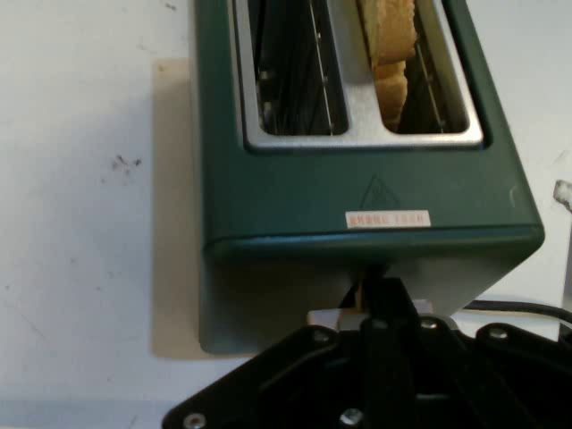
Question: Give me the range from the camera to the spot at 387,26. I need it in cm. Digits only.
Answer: 19.9

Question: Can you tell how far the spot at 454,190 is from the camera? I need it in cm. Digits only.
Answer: 19.8

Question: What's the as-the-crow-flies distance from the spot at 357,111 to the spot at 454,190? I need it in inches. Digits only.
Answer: 1.9

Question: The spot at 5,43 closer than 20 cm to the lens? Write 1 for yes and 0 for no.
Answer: 0

